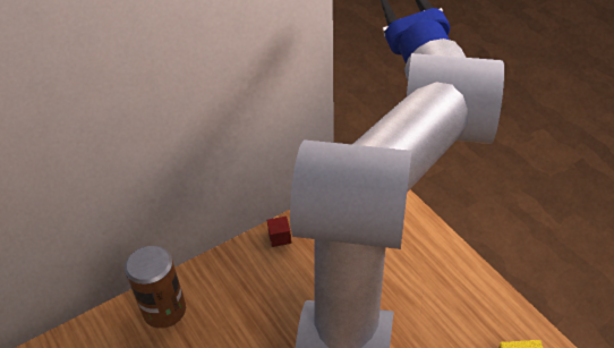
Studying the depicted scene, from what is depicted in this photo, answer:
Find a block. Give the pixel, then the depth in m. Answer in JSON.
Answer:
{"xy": [279, 231], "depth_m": 1.077}

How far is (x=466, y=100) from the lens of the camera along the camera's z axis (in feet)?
2.667

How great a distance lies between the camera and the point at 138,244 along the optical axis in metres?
1.255

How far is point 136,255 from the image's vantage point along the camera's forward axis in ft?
3.085

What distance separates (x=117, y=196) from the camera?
3.793ft

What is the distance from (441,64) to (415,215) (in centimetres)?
36.5

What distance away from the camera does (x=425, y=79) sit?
0.822m

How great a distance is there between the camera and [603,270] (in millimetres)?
1860

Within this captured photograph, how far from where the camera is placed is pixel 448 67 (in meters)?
0.827

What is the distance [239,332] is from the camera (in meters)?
0.987

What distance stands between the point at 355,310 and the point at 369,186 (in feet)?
0.568

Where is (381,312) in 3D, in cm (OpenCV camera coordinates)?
(9.3, 17.3, 83.6)

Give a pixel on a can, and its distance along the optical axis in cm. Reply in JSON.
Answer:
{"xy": [155, 286], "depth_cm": 91.9}

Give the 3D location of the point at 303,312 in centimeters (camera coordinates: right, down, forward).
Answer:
(-0.5, 17.2, 83.0)

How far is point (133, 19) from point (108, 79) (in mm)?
99
